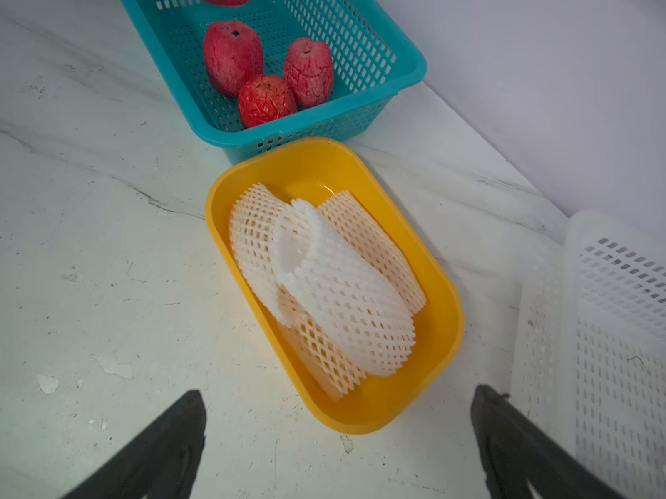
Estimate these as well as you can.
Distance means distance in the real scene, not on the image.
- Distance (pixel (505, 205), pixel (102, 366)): 0.498 m
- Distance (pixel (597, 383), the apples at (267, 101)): 0.480 m
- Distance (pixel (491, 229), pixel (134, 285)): 0.426 m
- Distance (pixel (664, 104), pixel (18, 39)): 0.771 m
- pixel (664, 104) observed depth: 0.305 m
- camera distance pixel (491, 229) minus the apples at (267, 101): 0.077 m
